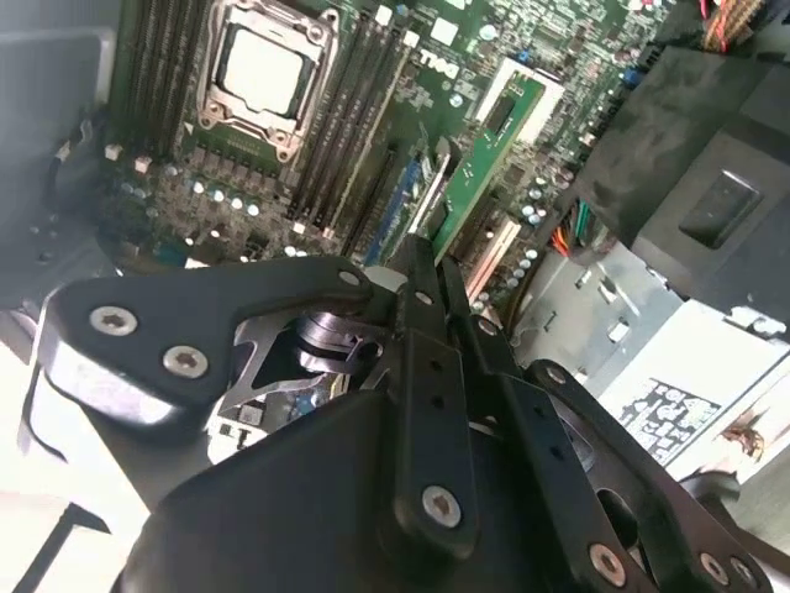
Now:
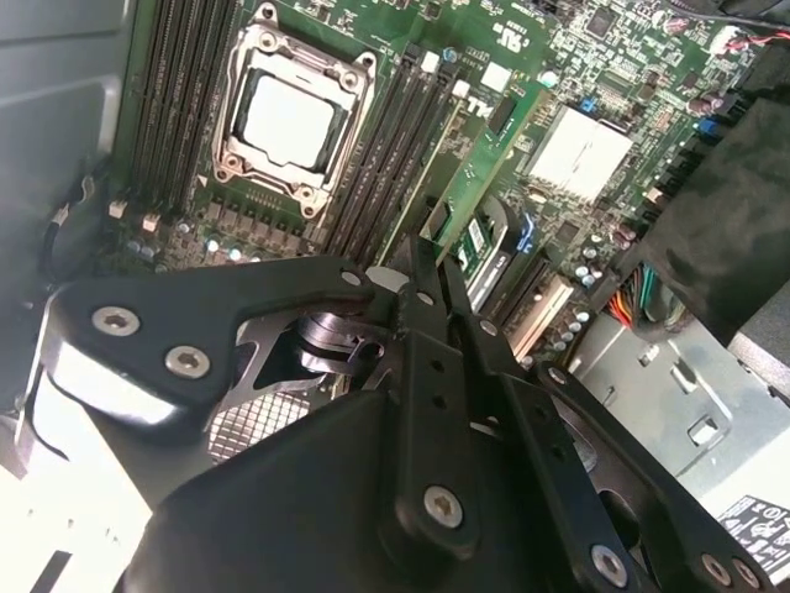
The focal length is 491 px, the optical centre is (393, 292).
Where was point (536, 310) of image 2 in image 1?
[489, 247]
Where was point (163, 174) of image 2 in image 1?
[153, 122]
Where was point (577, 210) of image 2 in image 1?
[521, 154]
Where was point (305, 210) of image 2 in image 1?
[280, 155]
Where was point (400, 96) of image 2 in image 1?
[360, 49]
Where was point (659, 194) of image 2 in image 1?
[592, 138]
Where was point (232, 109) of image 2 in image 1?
[214, 60]
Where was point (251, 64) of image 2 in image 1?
[229, 19]
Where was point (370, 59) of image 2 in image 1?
[334, 16]
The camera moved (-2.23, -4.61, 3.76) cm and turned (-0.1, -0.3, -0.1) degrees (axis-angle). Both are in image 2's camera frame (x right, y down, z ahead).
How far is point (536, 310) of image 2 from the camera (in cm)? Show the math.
Match in image 1: (489, 247)
Lens distortion: small
With the camera's turn undone = (489, 247) rotated by (0.1, 0.3, 0.1) degrees = (492, 246)
Parallax in y = 246 − 310 = -64 px
Pixels from centre = 246 − 292 = -46 px
Depth = (focal length × move down − pixels from centre × move ahead) / parallax = (491 × (-4.61) − (-46) × 3.76) / (-64) = (-2263.51 − (-172.96)) / (-64) = -2090.55 / (-64) = 32.7 cm
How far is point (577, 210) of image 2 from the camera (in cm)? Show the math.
Match in image 1: (521, 154)
Lens distortion: small
With the camera's turn undone = (521, 154) rotated by (0.1, 0.3, 0.1) degrees = (524, 153)
Parallax in y = 153 − 210 = -57 px
Pixels from centre = 153 − 292 = -139 px
Depth = (focal length × move down − pixels from centre × move ahead) / parallax = (491 × (-4.61) − (-139) × 3.76) / (-57) = (-2263.51 − (-522.64)) / (-57) = -1740.87 / (-57) = 30.5 cm
